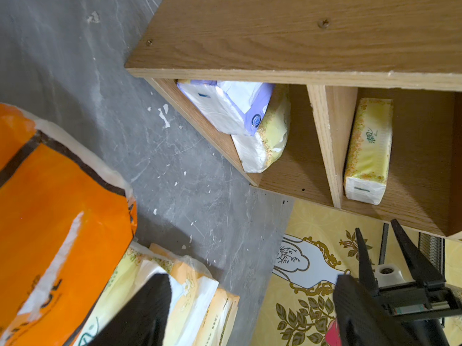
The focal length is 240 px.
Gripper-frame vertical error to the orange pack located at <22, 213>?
Move the gripper 22 mm up.
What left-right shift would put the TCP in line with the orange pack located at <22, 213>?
Should be 94 mm to the left.
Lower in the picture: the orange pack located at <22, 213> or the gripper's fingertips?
The gripper's fingertips are lower in the picture.
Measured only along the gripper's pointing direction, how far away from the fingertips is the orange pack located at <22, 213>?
I'd say 16 mm.
